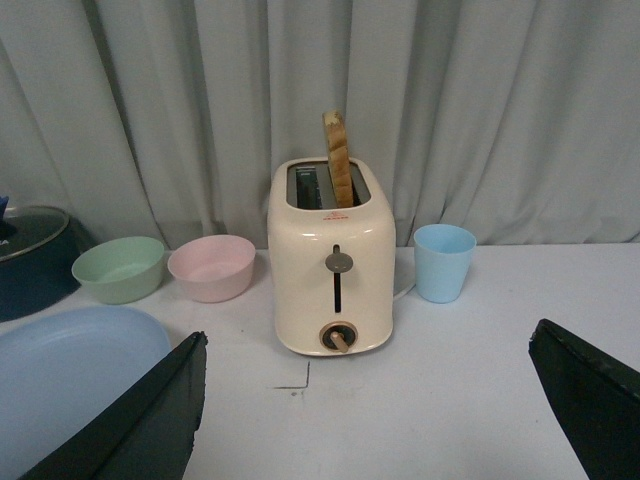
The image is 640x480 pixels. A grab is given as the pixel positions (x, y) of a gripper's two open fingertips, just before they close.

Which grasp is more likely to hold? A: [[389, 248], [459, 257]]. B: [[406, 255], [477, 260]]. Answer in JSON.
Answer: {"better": "B", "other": "blocked"}

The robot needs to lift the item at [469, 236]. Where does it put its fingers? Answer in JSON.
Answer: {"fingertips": [[406, 252], [478, 262]]}

